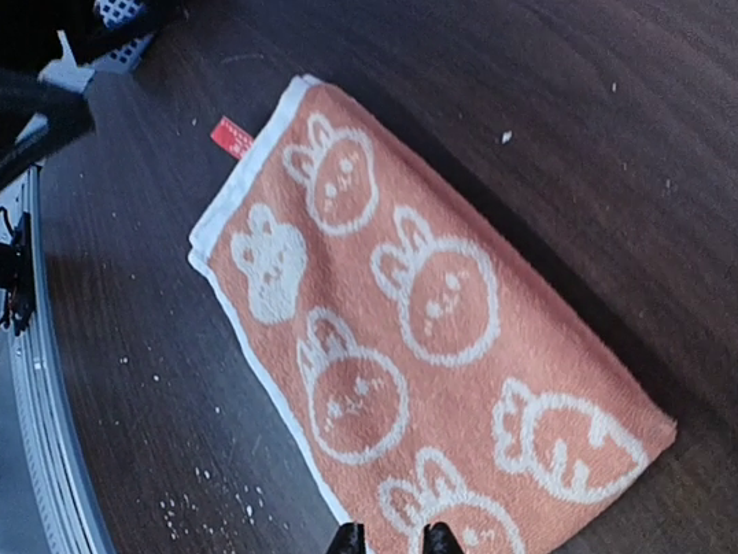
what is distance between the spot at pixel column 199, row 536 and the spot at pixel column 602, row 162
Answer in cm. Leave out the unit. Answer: 30.1
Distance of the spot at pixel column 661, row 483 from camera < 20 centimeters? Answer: Yes.
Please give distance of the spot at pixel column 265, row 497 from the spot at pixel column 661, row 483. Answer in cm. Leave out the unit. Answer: 19.0
